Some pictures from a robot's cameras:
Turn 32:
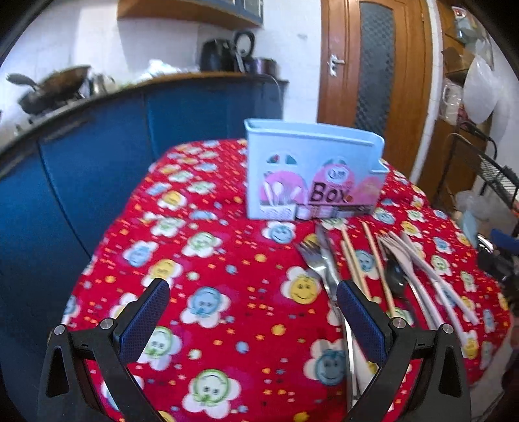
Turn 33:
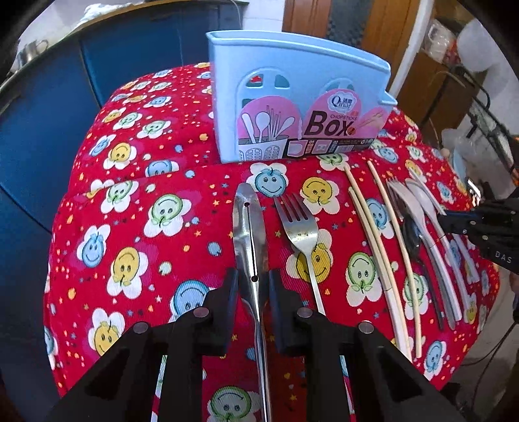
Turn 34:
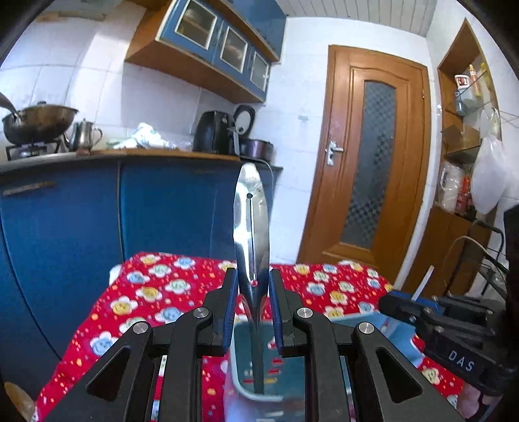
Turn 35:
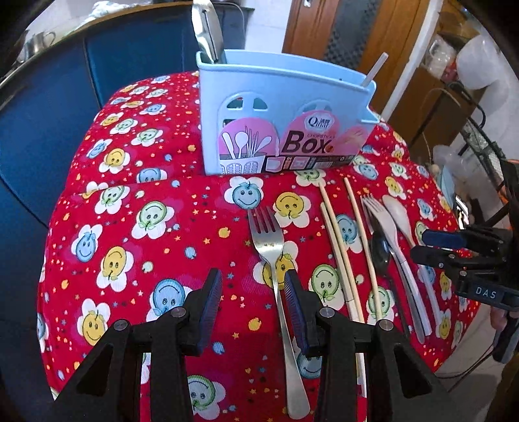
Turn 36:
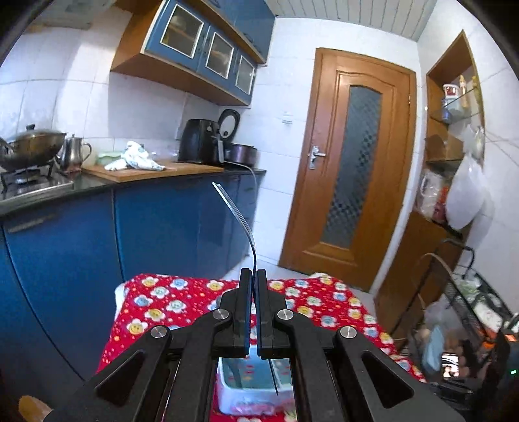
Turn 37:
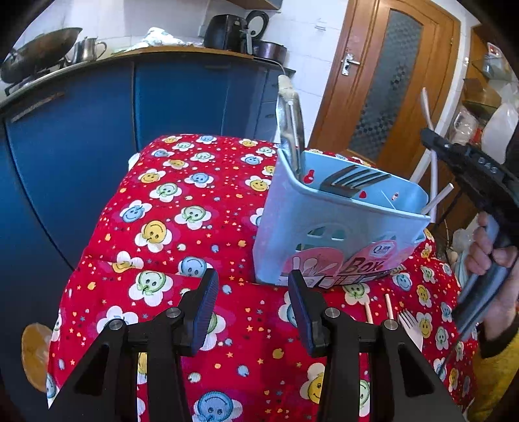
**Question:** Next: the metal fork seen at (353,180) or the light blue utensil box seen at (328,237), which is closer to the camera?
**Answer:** light blue utensil box

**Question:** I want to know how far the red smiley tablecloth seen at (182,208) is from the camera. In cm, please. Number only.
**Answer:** 23

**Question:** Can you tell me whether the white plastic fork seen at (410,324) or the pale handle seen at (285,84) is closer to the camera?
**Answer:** pale handle

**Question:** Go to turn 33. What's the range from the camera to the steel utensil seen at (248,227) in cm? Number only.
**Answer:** 13

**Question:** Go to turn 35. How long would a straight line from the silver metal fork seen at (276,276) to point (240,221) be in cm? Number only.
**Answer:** 5

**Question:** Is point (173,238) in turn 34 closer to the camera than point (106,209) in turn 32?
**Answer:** Nope

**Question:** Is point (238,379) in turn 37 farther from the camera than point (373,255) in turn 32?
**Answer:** Nope

